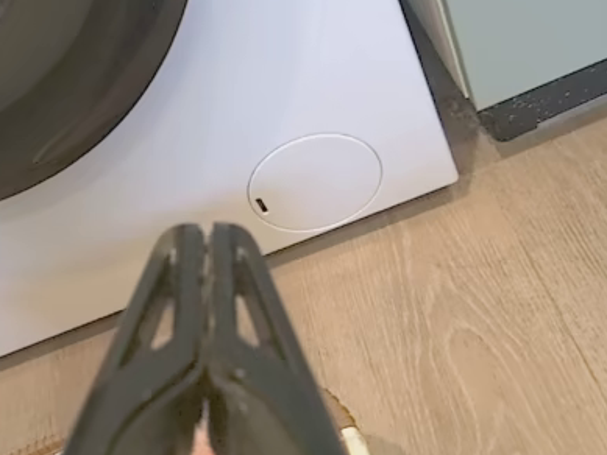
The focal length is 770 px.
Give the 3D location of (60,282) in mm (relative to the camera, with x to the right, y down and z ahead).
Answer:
(-221, 51, 691)

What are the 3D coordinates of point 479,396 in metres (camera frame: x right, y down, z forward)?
(0.125, 0.121, 0.606)

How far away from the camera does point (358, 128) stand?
62.3 centimetres

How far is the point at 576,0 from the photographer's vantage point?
0.60 m

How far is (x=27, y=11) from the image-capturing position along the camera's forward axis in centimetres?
47.2

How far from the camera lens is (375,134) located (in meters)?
0.63

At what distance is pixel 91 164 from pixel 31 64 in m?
0.12

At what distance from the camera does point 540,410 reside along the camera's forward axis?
58.4 centimetres

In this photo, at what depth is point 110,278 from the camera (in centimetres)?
70.0

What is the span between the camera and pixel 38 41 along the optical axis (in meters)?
0.48

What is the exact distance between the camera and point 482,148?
74.4cm

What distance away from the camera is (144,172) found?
1.994ft

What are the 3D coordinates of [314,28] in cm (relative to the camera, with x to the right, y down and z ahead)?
(0.8, -14.2, 54.5)
